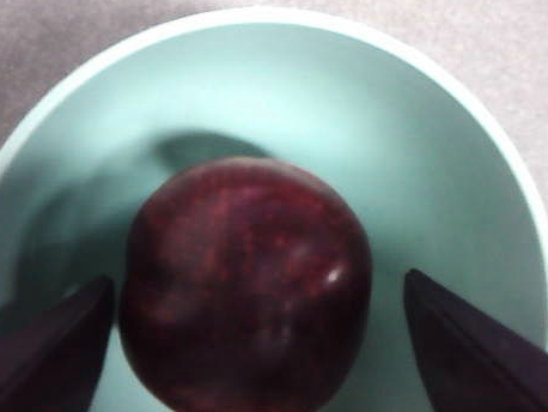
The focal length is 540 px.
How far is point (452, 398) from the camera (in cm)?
9.8
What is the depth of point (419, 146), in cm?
13.7
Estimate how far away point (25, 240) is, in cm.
12.3
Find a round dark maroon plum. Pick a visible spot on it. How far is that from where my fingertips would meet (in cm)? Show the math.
Where the fingertips would meet: pixel (265, 288), depth ≈ 12.3 cm
Round dark maroon plum: pixel (244, 295), depth ≈ 10.3 cm
Ahead = object depth - fingertip depth = 10.3 - 12.3 = -2.0 cm
Right of the fingertips ≈ -0.4 cm
Down from the fingertips ≈ -0.4 cm
Straight-line distance = √(ahead² + right² + down²) = √((-2.0)² + (-0.4)² + (-0.4)²) = 2.1 cm
